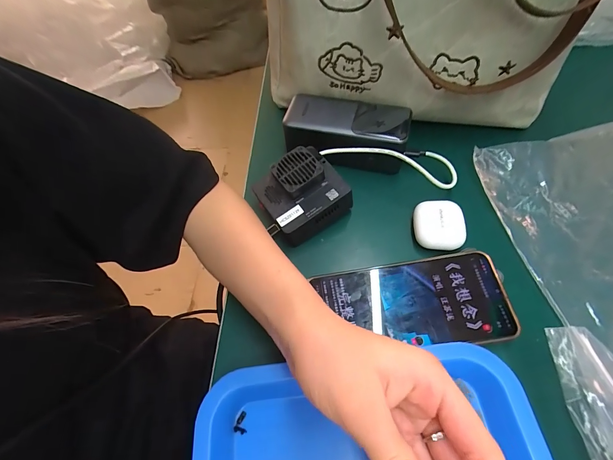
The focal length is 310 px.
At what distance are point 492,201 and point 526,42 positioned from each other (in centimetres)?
14.4

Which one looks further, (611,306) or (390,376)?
(611,306)

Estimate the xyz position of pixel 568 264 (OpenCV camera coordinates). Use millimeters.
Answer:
(235, 30, 280)

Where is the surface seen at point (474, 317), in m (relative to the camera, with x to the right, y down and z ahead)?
(0.136, 0.070, 0.252)

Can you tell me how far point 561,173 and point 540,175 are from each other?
0.022m

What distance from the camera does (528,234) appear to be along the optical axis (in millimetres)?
296

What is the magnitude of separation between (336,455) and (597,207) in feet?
1.090

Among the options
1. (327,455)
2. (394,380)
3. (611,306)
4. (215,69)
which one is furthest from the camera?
(215,69)

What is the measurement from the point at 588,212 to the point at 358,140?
235 mm

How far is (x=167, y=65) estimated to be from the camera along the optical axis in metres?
1.604

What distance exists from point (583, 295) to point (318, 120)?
288mm

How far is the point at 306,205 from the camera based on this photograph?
29.1cm

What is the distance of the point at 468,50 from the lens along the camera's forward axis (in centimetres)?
29.8

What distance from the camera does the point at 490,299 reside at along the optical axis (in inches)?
10.13

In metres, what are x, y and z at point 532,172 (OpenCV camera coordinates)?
(0.234, -0.059, 0.322)

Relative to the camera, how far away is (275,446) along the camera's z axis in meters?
0.234

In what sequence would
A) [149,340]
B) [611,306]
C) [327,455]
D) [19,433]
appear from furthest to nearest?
[149,340] > [611,306] > [327,455] > [19,433]

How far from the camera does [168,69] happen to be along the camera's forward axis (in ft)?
5.241

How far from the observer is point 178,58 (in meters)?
1.545

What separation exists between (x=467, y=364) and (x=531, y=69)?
0.272 meters

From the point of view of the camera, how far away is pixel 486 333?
245 millimetres

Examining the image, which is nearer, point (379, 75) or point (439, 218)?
point (439, 218)

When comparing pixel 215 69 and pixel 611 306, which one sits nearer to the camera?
pixel 611 306
